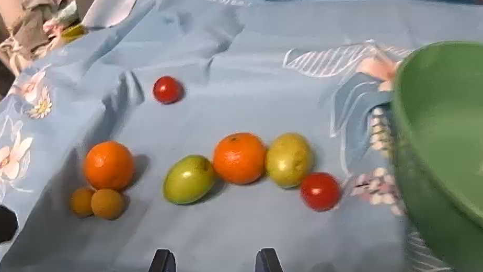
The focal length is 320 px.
<question>Identify the smaller object in real life: the small red tomato seen at column 319, row 188 or the orange seen at column 241, row 153.</question>
<answer>The small red tomato</answer>
<question>Seen from the camera, does the small red tomato seen at column 319, row 188 have to move closer or farther to get over to the pale blue flowered cloth seen at column 311, row 30?</question>
<answer>Farther</answer>
<question>Looking at the picture, is the pale blue flowered cloth seen at column 311, row 30 down or up from the small red tomato seen at column 319, row 188? Just say which.</question>
<answer>Up</answer>
<question>If someone slid the pale blue flowered cloth seen at column 311, row 30 over to the orange seen at column 241, row 153, would it travel up or down in the frame?</question>
<answer>Down</answer>
<question>Keeping the small red tomato seen at column 319, row 188 where it is, which way must the orange seen at column 241, row 153 be moved to reach it, right or left?</question>
<answer>Right</answer>
<question>The orange seen at column 241, row 153 is the target. Does the pale blue flowered cloth seen at column 311, row 30 need to go farther from the camera or closer to it to reach it? Answer with one word.</question>
<answer>Closer</answer>
